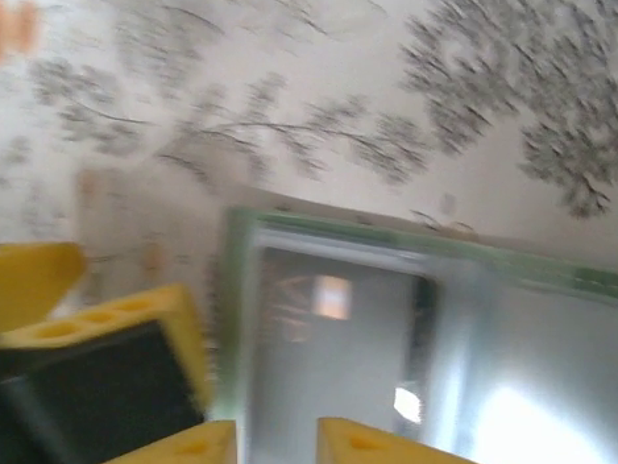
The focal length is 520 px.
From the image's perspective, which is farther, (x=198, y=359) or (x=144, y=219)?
(x=144, y=219)

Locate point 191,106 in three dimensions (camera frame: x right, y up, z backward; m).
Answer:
(-0.043, 0.046, -0.185)

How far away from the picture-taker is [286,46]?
15.8 cm

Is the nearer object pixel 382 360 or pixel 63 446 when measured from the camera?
pixel 63 446

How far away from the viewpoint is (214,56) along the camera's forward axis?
0.582ft

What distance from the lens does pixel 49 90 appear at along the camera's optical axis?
0.251 m

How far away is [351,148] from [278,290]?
0.051 metres

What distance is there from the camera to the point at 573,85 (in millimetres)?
112

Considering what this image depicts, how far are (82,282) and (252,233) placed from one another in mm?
116

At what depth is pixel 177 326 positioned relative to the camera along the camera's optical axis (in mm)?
134

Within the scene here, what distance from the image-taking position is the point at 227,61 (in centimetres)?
17.4

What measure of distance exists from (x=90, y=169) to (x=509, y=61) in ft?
0.602

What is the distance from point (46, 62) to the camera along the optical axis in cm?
25.1

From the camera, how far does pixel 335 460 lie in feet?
0.238

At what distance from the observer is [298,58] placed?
0.510 ft

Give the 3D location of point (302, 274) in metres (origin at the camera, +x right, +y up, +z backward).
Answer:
(-0.002, -0.013, -0.158)

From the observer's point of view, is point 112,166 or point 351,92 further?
point 112,166

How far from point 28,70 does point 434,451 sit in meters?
0.278

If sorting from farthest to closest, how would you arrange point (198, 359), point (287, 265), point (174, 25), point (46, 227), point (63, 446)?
point (46, 227), point (174, 25), point (287, 265), point (198, 359), point (63, 446)

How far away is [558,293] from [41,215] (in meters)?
0.247

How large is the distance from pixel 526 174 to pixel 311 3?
79 mm

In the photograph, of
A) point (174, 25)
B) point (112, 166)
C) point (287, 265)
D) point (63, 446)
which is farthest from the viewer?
point (112, 166)

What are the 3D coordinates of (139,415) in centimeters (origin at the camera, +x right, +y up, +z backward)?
(-4.1, -4.5, -12.1)
